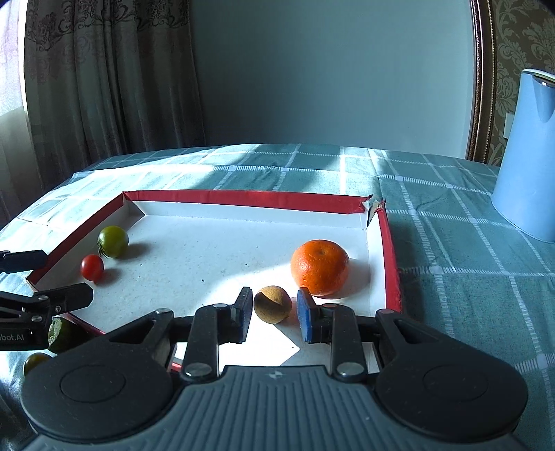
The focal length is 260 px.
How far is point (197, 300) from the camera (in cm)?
19.5
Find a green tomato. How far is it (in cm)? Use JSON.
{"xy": [112, 241], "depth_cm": 22.9}
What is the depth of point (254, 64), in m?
0.958
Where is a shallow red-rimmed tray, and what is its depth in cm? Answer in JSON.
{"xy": [243, 198], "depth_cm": 27.6}
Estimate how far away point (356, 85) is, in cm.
83.3
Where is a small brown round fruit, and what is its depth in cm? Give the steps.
Pixel: (272, 304)
Edges: (256, 314), (288, 294)
Apparent span = √((288 − 256)² + (314 − 294)²) = 38 px
Actual span ≈ 2.2 cm
Depth = focal length × actual span / apparent span = 260 × 2.2 / 38 = 15.1 cm
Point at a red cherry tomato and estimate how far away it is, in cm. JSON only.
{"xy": [92, 266], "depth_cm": 20.5}
